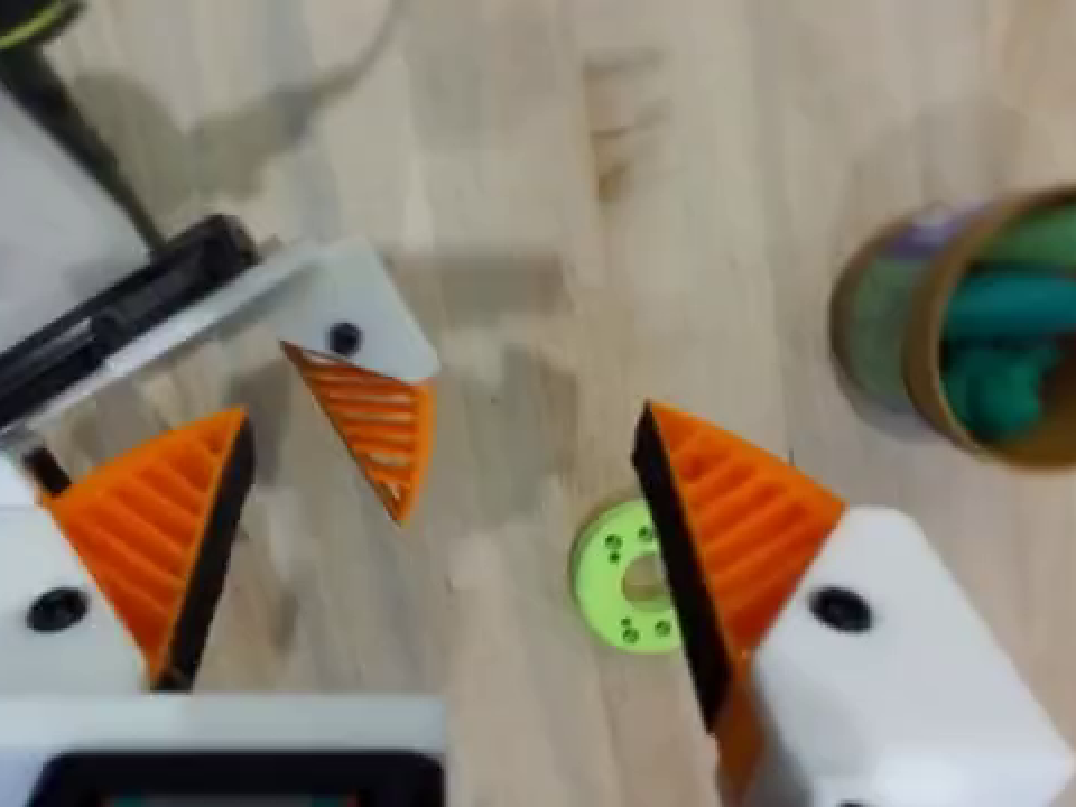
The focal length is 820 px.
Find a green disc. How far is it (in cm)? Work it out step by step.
Pixel: (631, 617)
Endpoints: (602, 515), (636, 652)
Size in pixels = √((636 - 602)² + (652 - 515)²) = 141 px
True size ≈ 8.3 cm
Distance = focal length × true size / size in pixels = 820 × 8.3 / 141 = 48.3 cm
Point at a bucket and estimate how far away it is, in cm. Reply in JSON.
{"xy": [915, 261], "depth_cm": 39.7}
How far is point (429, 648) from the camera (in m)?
0.475
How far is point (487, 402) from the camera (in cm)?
45.3
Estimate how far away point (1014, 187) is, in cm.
46.1
